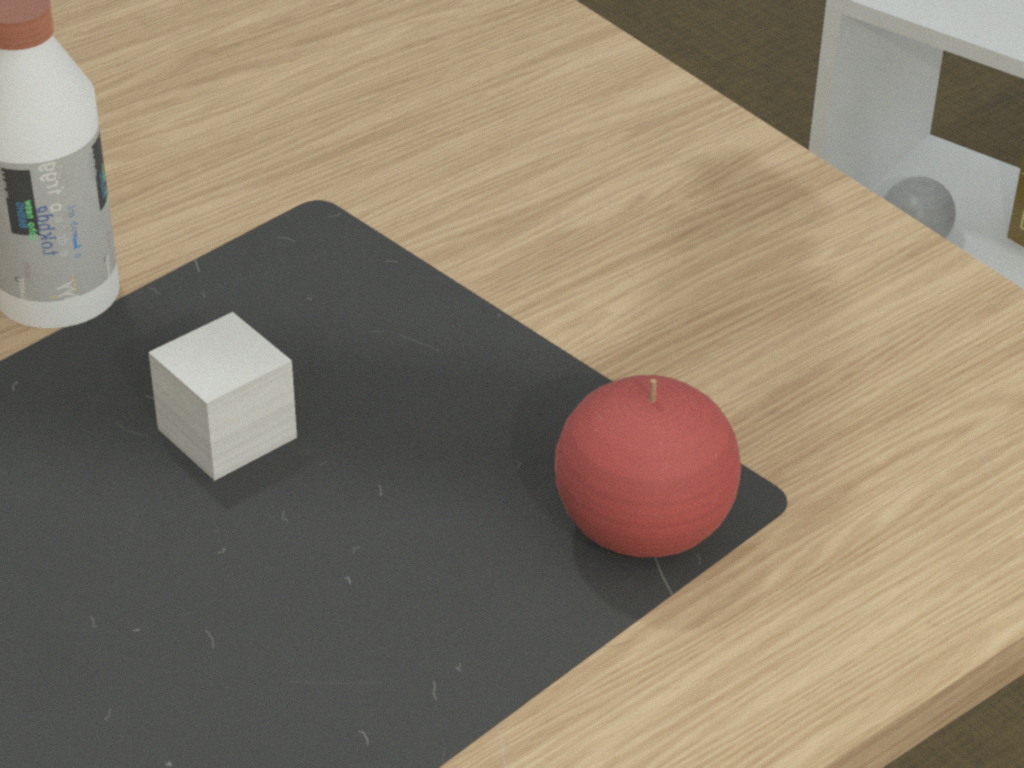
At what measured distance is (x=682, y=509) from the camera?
0.841 metres

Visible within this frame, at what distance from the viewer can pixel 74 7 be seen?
1208 millimetres

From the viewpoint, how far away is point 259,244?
3.415 feet

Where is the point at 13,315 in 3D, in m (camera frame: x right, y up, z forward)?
(-0.226, 0.031, 0.992)

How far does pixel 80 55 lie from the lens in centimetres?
117.0

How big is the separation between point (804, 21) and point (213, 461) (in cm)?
176.5

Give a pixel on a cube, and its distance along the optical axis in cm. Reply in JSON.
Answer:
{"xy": [223, 395], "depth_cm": 89.1}

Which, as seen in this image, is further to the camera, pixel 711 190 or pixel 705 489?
pixel 711 190

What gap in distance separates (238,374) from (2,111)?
15.2cm

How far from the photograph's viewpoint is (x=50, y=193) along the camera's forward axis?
0.945 meters

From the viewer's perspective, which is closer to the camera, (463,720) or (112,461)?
(463,720)

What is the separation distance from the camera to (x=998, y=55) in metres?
1.938

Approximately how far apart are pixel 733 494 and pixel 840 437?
0.321ft

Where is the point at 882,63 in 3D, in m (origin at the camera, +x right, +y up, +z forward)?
(0.364, 0.315, 2.149)

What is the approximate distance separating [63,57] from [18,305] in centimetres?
12.1

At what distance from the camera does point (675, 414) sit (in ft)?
2.777

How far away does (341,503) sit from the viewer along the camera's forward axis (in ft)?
2.965

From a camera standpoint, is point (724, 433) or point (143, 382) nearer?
point (724, 433)
